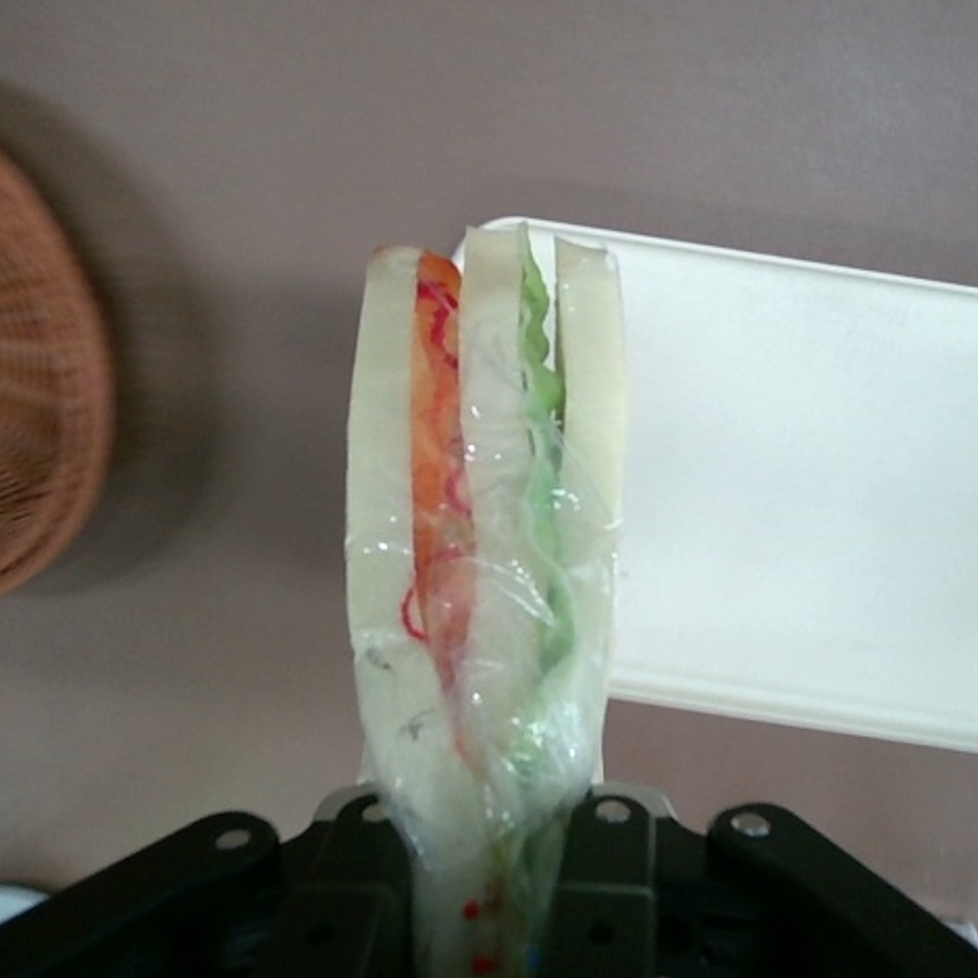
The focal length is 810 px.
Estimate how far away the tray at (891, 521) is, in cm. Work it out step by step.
True size: about 27.3 cm
Edges: (774, 724), (844, 269)
Size in pixels = sqrt((844 - 774)^2 + (724 - 269)^2) = 460 px
Depth = focal length * true size / size in pixels = 810 * 27.3 / 460 = 48.1 cm
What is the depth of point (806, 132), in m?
0.388
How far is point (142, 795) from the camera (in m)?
0.561
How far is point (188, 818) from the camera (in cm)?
56.6
